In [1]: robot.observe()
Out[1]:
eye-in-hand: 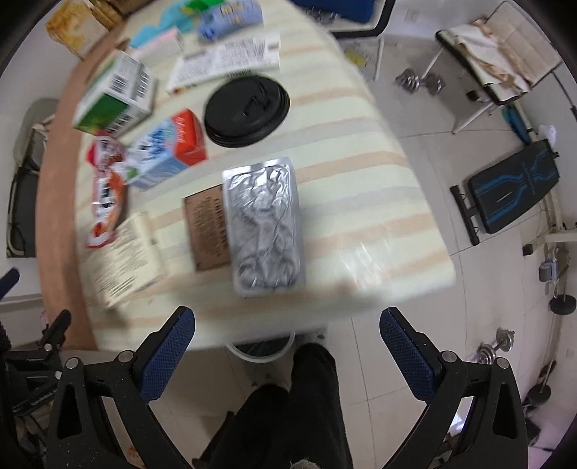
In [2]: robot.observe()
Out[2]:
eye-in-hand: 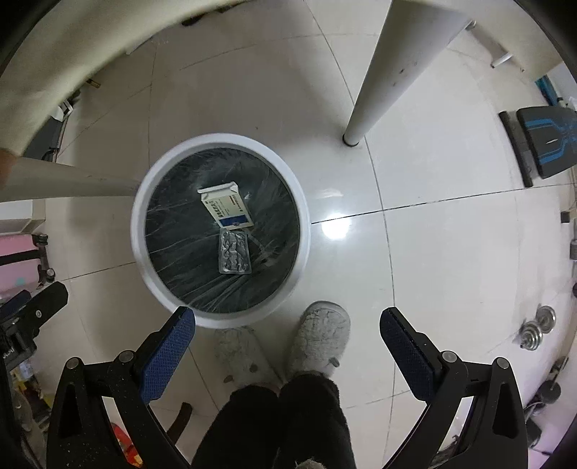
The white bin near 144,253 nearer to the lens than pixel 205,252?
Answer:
yes
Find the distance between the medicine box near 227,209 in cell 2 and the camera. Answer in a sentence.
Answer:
Measured from the camera, the medicine box near 227,209 in cell 2 is 41.7 cm away.
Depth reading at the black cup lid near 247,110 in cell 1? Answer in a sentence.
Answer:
The estimated depth of the black cup lid near 247,110 in cell 1 from the camera is 19.7 cm.
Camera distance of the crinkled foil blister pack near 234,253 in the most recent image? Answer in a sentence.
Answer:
Measured from the camera, the crinkled foil blister pack near 234,253 in the most recent image is 45.3 cm away.
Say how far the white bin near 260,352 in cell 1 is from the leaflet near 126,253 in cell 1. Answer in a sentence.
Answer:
Measured point to point, the white bin near 260,352 in cell 1 and the leaflet near 126,253 in cell 1 are 62.4 cm apart.
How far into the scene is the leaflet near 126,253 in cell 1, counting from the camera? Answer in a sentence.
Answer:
The distance between the lens and the leaflet near 126,253 in cell 1 is 23.1 cm.
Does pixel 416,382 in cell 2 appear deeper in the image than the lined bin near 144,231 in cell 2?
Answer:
no
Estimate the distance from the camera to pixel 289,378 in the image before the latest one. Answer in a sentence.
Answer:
Relative to the camera, pixel 289,378 in the image before the latest one sits at a depth of 89.9 cm.
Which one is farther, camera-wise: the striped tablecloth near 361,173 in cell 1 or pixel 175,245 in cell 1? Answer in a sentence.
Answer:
Of the striped tablecloth near 361,173 in cell 1 and pixel 175,245 in cell 1, the more distant from the viewpoint is pixel 175,245 in cell 1.
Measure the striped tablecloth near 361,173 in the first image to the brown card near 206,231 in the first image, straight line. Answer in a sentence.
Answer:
A straight line from the striped tablecloth near 361,173 in the first image to the brown card near 206,231 in the first image would be 16.2 cm long.
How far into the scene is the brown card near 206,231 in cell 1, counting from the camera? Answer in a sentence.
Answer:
The z-distance from the camera to the brown card near 206,231 in cell 1 is 21.4 cm.
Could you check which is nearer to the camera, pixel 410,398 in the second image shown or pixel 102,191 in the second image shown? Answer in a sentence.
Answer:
Between pixel 102,191 in the second image shown and pixel 410,398 in the second image shown, the nearer to the camera turns out to be pixel 102,191 in the second image shown.
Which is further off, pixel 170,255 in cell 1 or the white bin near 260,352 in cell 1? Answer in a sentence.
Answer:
Between the white bin near 260,352 in cell 1 and pixel 170,255 in cell 1, the one that lies farther from the camera is the white bin near 260,352 in cell 1.
